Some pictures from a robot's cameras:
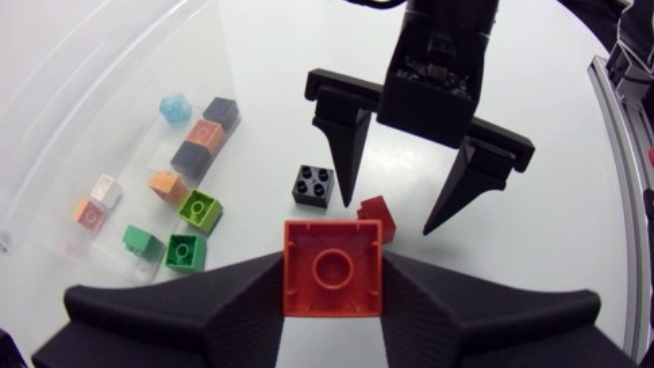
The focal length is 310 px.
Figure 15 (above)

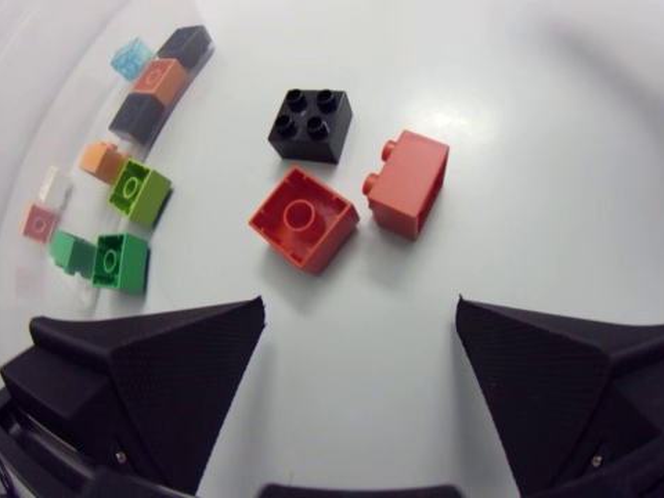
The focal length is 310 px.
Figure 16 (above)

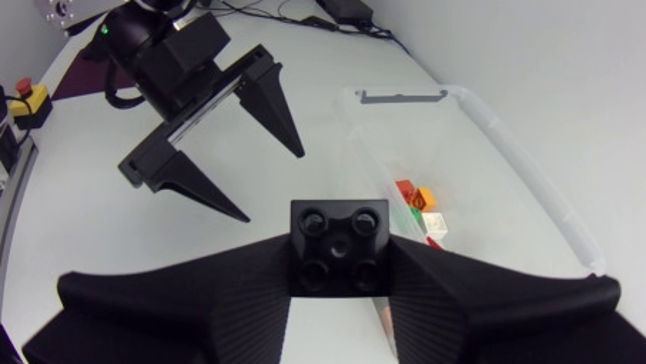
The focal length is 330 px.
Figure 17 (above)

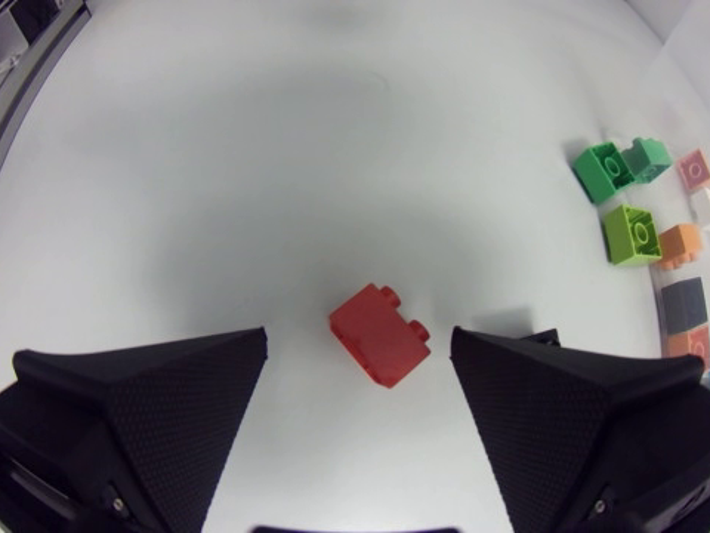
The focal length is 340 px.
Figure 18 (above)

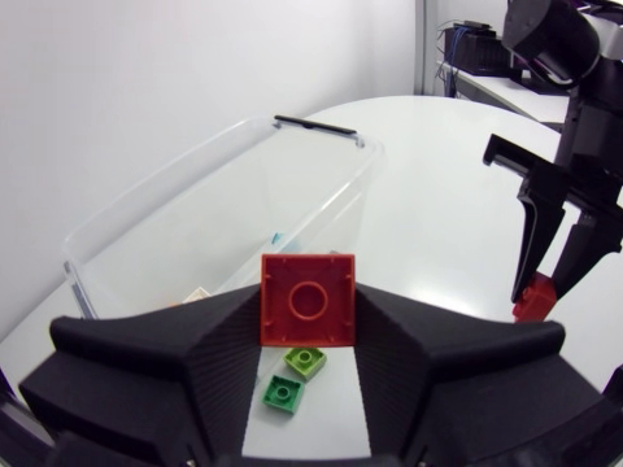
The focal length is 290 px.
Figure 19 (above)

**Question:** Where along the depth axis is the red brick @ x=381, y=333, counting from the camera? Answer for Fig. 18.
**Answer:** Approx. 0.108m.

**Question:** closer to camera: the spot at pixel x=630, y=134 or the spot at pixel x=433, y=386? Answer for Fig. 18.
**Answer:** The spot at pixel x=433, y=386.

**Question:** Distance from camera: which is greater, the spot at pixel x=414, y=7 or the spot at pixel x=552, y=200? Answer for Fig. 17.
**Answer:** The spot at pixel x=414, y=7.

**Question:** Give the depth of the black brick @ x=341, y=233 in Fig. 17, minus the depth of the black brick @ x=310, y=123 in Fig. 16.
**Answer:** -0.038m.

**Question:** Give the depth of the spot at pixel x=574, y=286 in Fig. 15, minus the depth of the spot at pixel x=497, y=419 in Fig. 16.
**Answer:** 0.139m.

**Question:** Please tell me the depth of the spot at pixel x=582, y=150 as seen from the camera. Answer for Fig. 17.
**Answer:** Approx. 0.415m.

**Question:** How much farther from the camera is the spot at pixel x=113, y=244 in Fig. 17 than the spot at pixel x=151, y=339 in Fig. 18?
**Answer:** 0.214m.

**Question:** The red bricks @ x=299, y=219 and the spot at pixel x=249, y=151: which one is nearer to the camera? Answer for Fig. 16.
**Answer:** The red bricks @ x=299, y=219.

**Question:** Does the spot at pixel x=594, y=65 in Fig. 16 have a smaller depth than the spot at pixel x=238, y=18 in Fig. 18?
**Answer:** Yes.

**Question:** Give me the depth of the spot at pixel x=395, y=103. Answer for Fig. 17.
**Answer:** Approx. 0.357m.

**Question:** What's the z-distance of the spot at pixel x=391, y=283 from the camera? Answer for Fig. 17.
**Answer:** Approx. 0.092m.

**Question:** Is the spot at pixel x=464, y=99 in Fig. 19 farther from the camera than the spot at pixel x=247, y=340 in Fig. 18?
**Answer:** Yes.

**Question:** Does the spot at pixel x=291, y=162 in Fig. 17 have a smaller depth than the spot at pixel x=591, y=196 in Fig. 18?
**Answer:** No.

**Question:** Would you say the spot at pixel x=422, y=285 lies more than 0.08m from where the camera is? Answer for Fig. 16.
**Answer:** Yes.

